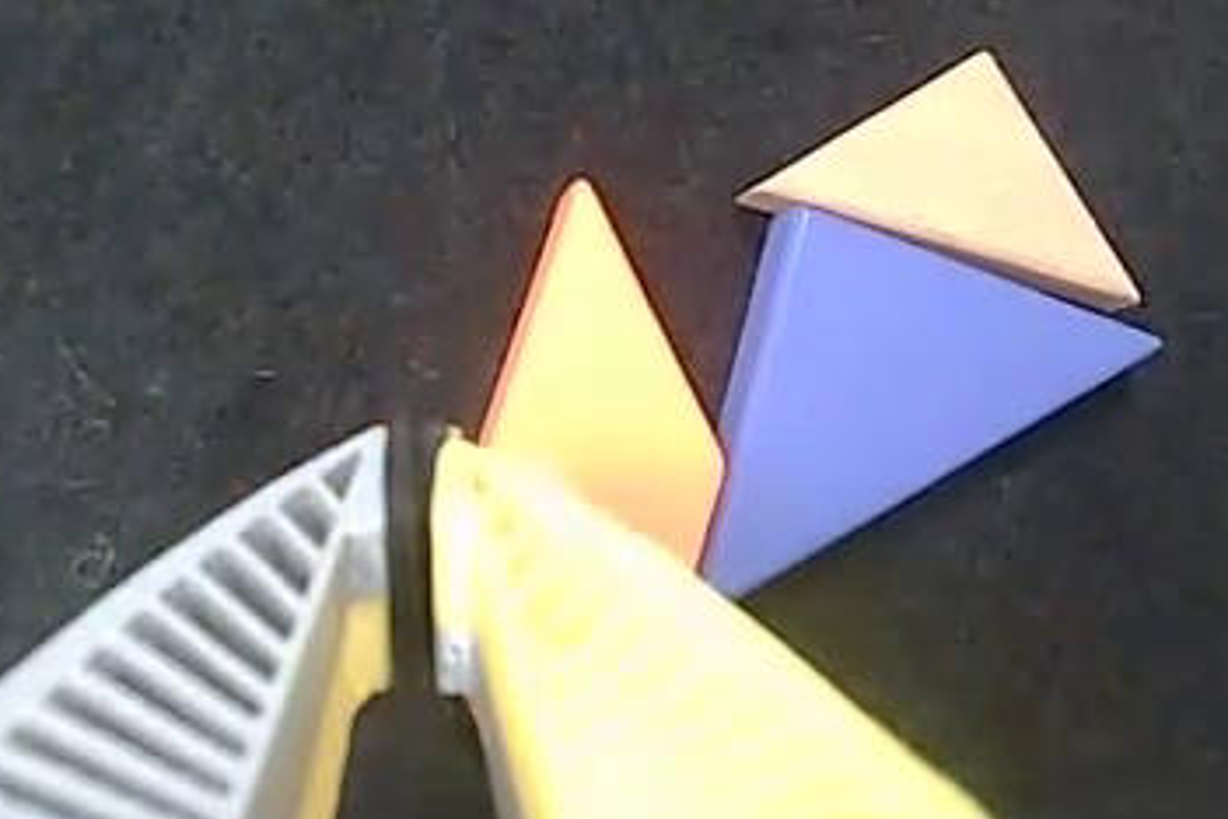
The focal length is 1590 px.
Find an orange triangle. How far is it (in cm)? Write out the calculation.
Position in the image: (949, 166)
Edge pixels: (938, 250), (993, 58)
Size in the image = √((993 - 938)² + (250 - 58)²) = 200 px
Physical size ≈ 2.4 cm
Depth = focal length × physical size / size in the image = 1590 × 2.4 / 200 = 19.1 cm
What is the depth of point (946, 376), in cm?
17.7
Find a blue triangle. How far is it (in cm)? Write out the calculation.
Position in the image: (897, 358)
Edge pixels: (787, 212), (943, 477)
Size in the image = √((943 - 787)² + (477 - 212)²) = 308 px
Physical size ≈ 3.4 cm
Depth = focal length × physical size / size in the image = 1590 × 3.4 / 308 = 17.6 cm
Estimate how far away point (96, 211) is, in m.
0.167
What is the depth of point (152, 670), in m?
0.100
